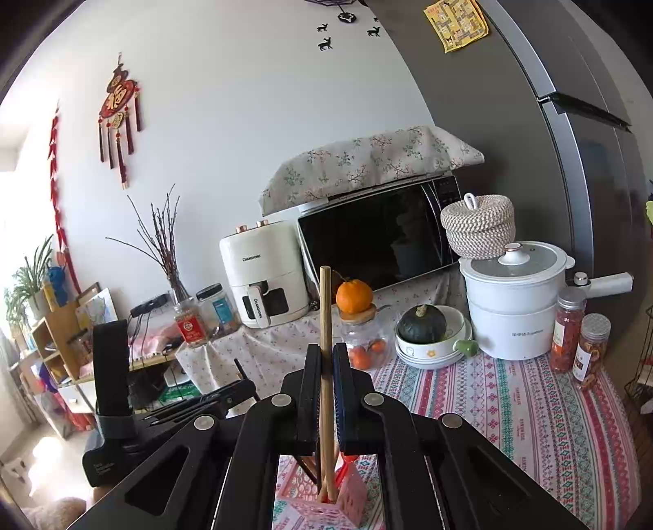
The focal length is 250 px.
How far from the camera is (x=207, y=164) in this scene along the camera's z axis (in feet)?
2.672

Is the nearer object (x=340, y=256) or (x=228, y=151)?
(x=340, y=256)

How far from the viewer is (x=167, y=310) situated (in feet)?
3.179

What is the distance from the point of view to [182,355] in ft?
2.324

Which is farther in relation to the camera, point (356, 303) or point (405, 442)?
point (356, 303)

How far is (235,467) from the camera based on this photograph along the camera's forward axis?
0.048 meters

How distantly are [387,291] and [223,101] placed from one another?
3.184 feet

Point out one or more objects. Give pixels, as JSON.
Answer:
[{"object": "wooden chopstick", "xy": [325, 310]}, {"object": "basket", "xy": [327, 506]}]

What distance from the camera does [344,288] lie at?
529 mm

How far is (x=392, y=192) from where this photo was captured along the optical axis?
57.9 cm

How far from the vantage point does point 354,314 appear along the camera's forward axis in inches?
21.13

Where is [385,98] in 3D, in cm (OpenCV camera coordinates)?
(22.7, -74.7, 76.9)

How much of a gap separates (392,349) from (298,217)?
38.5cm

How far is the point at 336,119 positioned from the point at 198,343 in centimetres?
93.2

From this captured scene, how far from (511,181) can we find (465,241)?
1.139ft

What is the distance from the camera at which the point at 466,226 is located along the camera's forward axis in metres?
0.404

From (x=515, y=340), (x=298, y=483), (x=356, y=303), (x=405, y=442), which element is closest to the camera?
(x=405, y=442)

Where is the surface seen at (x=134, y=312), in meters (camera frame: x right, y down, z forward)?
(-0.881, 0.114, 0.891)
